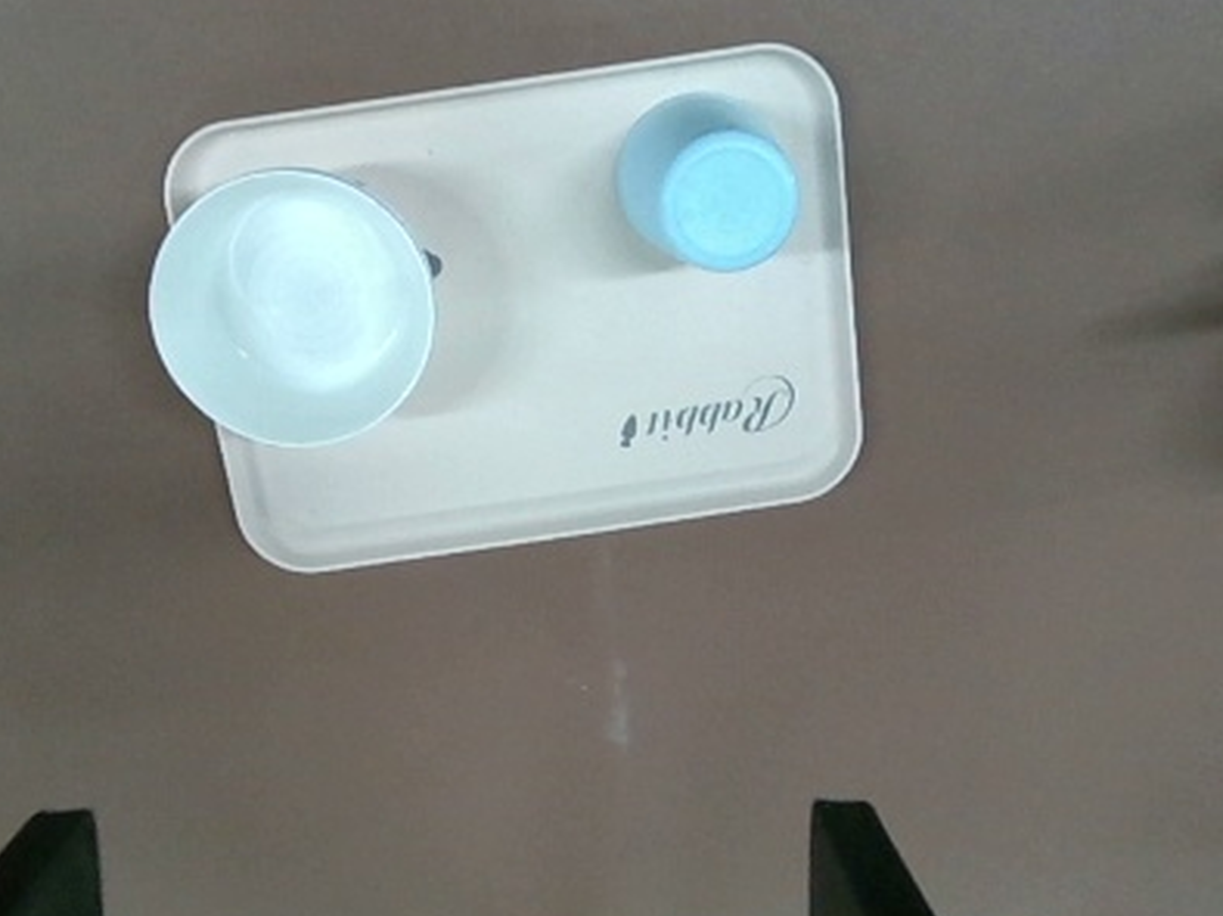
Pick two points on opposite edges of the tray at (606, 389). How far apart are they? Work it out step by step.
Real span: about 22.0 cm
Opposite edges: (492, 86), (557, 535)
Apparent span = sqrt((557 - 492)^2 + (535 - 86)^2) = 454 px
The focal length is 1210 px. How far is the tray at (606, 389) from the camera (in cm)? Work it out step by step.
Distance = focal length * real span / apparent span = 1210 * 22.0 / 454 = 58.6 cm
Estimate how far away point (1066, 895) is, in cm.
67.7
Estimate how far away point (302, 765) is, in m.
0.64
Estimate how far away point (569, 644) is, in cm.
62.1
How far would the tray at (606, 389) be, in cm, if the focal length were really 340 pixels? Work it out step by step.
Distance = focal length * real span / apparent span = 340 * 22.0 / 454 = 16.5 cm
